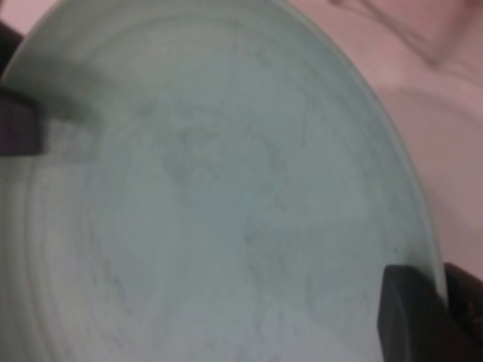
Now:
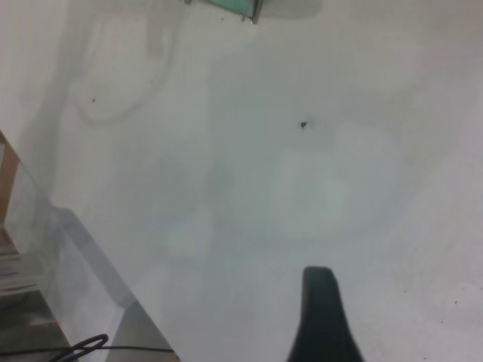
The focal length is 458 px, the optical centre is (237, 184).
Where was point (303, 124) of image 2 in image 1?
out of view
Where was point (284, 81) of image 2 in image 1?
out of view
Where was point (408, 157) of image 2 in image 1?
out of view
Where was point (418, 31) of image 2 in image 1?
out of view
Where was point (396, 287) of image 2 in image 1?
out of view
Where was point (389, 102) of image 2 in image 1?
out of view
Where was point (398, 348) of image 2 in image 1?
out of view
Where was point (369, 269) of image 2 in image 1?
out of view
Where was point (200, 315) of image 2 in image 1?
out of view
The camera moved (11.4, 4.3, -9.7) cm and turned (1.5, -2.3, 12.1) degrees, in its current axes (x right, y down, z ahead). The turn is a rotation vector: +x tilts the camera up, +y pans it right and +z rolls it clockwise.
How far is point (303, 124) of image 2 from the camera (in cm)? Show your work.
Same point in image 1: out of view, so can't triangulate
Depth by eye ≈ 31.6 cm
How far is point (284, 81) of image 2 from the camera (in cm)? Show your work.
Same point in image 1: out of view, so can't triangulate
Depth by eye ≈ 32.6 cm
